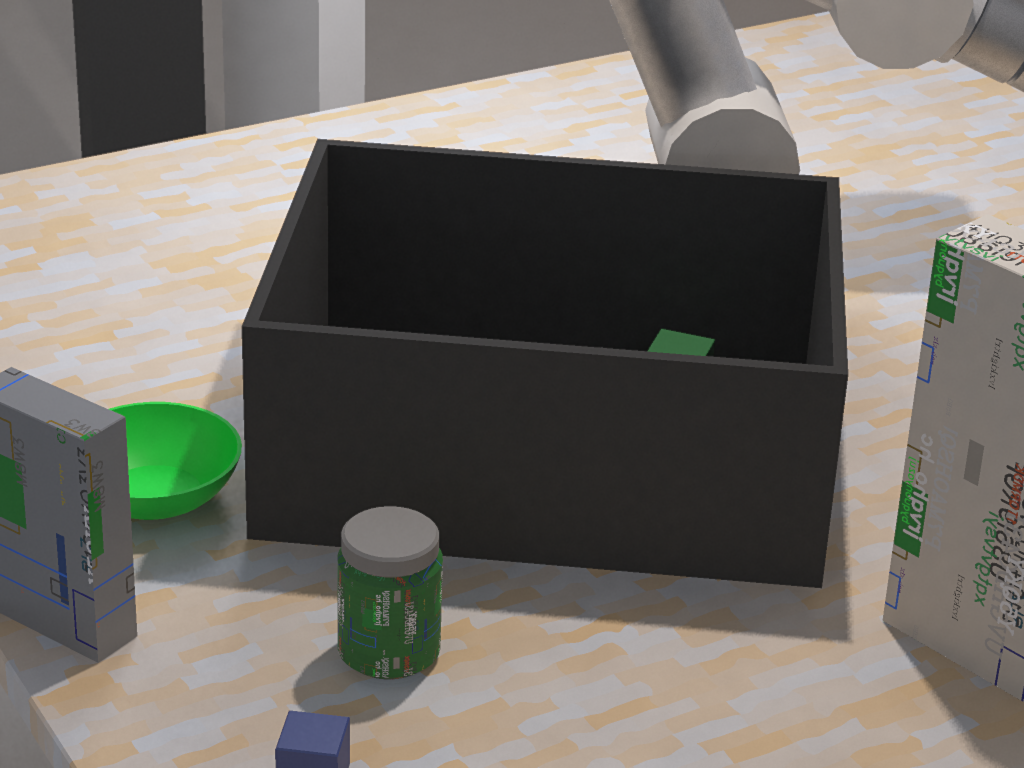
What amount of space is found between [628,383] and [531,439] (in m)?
0.08

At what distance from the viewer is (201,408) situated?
1741mm

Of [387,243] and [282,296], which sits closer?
[282,296]

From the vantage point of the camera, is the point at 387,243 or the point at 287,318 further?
the point at 387,243

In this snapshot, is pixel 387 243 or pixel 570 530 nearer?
pixel 570 530

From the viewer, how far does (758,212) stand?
182.6cm

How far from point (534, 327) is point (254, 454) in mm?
339

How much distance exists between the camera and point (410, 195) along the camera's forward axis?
1.85 metres

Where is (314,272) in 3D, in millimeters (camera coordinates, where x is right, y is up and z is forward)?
(-150, 85, 1819)

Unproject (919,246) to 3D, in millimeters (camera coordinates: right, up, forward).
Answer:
(357, 120, 2096)

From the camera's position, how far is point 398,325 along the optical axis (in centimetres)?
190.7

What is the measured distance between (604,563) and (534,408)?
0.13 meters

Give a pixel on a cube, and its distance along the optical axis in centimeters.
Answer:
[313,741], 142.3 centimeters

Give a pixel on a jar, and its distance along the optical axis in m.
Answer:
(389, 593), 1.497 m

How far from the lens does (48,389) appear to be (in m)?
1.51

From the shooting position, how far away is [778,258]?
6.050ft

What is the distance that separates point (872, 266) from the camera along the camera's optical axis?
2060mm

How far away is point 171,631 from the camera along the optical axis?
157.5 cm

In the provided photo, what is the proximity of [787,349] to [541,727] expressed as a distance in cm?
49.3
